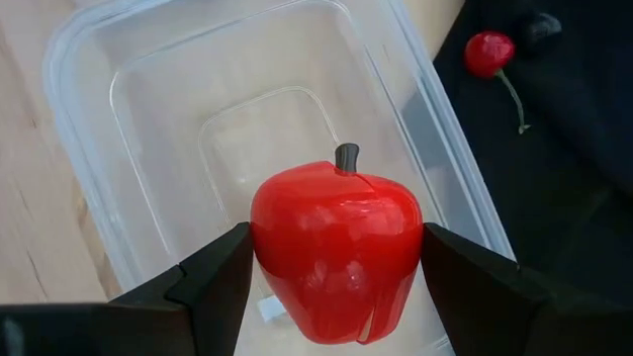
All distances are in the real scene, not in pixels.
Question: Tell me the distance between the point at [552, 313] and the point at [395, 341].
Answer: 15.8 cm or so.

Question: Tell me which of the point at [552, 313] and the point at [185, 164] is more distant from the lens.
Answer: The point at [185, 164] is the farther one.

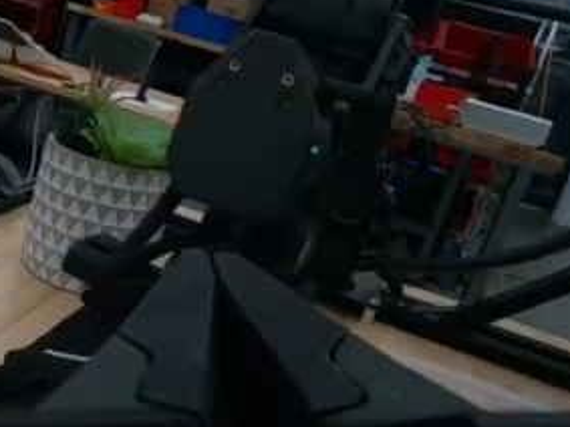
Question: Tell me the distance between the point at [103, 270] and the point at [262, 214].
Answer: 12.0 cm or so.

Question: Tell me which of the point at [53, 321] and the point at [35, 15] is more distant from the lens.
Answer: The point at [35, 15] is the farther one.

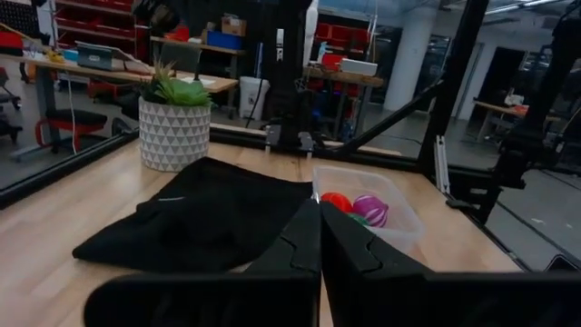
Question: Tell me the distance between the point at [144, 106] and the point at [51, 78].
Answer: 276.8 cm or so.

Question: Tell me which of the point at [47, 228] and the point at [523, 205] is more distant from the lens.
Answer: The point at [523, 205] is the farther one.

